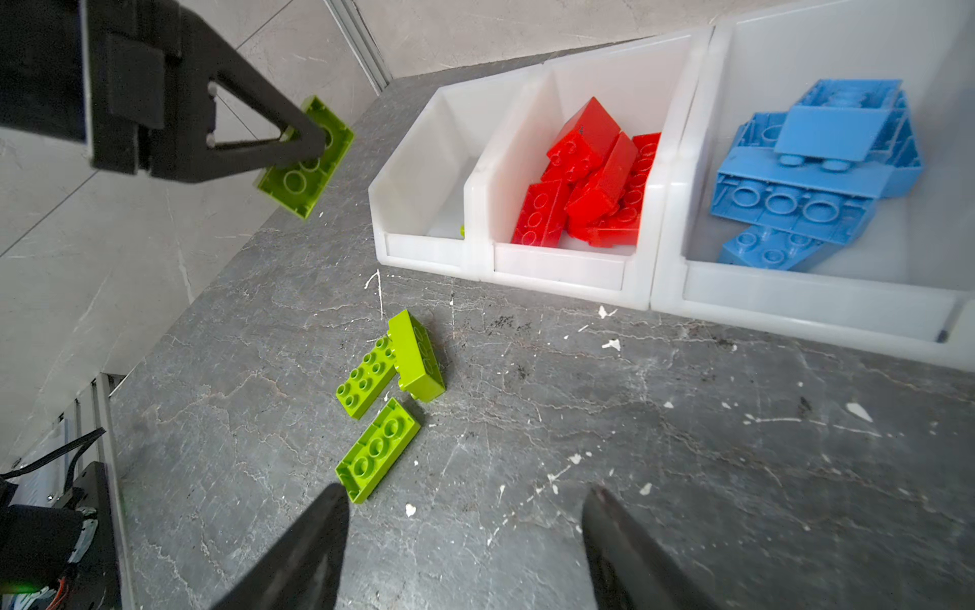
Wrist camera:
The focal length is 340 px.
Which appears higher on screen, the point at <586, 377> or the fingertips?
The point at <586, 377>.
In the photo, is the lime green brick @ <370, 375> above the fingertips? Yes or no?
Yes.
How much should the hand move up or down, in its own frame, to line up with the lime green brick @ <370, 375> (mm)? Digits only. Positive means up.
-94
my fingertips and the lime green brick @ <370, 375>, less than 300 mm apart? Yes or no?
Yes.
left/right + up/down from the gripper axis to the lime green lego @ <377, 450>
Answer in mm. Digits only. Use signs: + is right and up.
-63, -115
